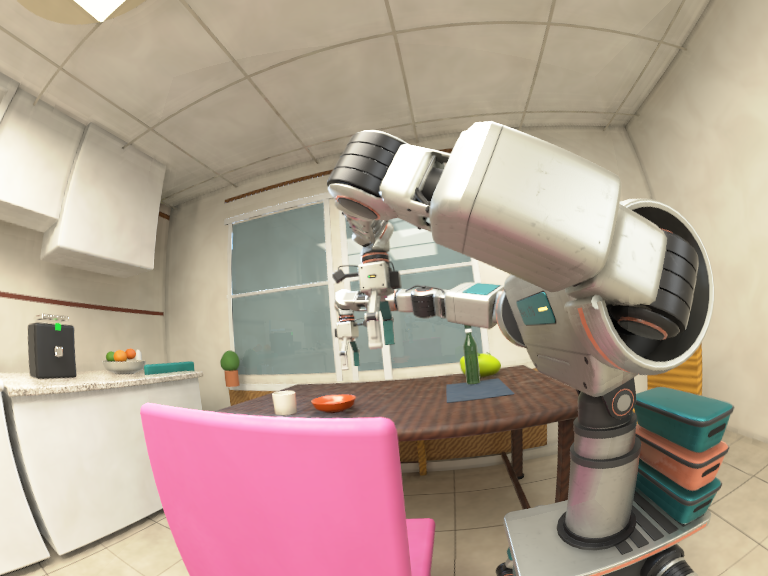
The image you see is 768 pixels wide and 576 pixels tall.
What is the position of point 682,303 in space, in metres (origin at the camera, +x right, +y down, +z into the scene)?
(0.295, 0.015, 0.207)

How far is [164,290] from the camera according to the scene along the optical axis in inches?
109.02

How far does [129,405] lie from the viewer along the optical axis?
1.28 m

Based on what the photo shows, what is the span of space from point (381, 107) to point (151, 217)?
2.02m

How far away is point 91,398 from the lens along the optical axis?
1037mm

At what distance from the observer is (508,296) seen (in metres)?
0.72

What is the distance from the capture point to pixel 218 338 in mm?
2552

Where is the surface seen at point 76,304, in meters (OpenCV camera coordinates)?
(-2.538, 0.136, 1.675)

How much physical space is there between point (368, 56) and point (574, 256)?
6.163 feet

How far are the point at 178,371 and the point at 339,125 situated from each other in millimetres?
2218

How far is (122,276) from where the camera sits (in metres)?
2.03

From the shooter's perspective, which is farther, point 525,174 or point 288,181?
point 288,181

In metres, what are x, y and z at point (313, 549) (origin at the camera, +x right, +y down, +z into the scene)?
(-0.105, 0.388, 0.339)

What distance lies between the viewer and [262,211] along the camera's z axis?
2.60 metres

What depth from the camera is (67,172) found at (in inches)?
48.13

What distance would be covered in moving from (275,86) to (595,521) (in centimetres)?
242.8

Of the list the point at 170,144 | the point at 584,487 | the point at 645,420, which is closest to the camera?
the point at 584,487

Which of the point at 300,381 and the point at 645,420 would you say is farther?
the point at 300,381

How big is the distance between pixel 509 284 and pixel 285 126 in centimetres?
211.8

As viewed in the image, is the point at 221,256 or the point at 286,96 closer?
the point at 286,96

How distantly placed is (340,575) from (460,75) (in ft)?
7.75

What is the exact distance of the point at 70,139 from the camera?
1.20 metres

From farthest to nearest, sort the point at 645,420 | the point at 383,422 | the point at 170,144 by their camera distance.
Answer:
the point at 170,144 → the point at 645,420 → the point at 383,422
